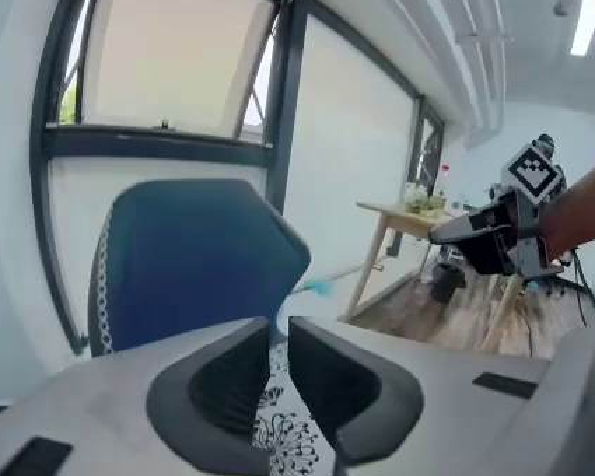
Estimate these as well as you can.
Point (452,235) lies at roughly 26.5 cm from the camera.
As for point (433,221) and point (374,217), the farther away is point (374,217).
From the lens, point (422,206) is about 74.0 cm away.
Between point (422,206) and point (452,235), the distance is 54.9 cm.
